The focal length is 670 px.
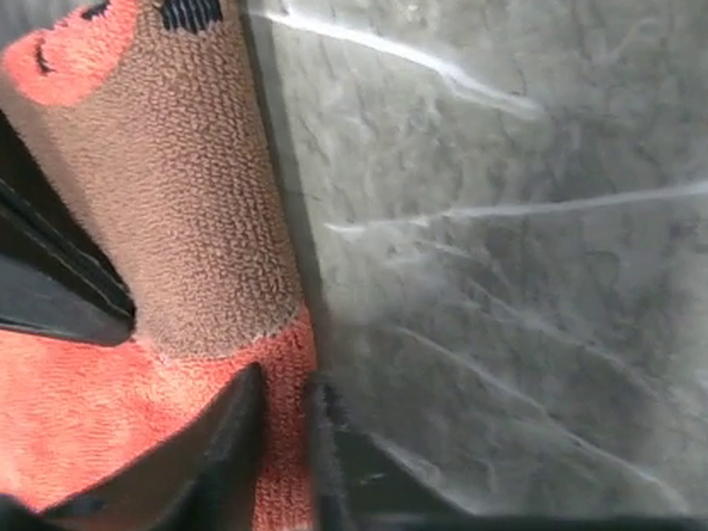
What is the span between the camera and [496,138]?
0.408 feet

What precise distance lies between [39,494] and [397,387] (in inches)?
5.00

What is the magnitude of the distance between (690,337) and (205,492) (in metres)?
0.083

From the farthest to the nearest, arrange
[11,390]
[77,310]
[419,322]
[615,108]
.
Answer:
[11,390] > [77,310] > [419,322] > [615,108]

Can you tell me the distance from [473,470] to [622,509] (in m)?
0.028

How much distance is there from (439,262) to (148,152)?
0.222ft

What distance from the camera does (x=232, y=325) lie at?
0.482ft

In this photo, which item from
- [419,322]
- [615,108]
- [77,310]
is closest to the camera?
[615,108]

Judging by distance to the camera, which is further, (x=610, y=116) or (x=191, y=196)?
(x=191, y=196)

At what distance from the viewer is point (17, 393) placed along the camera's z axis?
0.650 feet

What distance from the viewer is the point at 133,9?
14.0 centimetres

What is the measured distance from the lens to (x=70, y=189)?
0.159m

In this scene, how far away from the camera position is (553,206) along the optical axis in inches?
4.76

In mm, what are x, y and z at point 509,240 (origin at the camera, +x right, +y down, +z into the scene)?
(29, -4, 126)

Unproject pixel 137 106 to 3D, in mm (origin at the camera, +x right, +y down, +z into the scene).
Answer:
(-47, -34, 144)

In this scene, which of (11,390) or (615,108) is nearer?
(615,108)

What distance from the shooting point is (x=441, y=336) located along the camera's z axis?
13.5 cm

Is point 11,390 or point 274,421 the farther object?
point 11,390

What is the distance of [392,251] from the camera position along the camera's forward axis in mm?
138

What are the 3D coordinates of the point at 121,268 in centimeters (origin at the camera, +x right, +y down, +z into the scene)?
(-5.7, 0.1, 16.0)

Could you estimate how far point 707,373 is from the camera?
0.112m

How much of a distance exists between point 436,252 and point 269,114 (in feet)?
0.160

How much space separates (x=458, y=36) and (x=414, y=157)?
2.3 centimetres
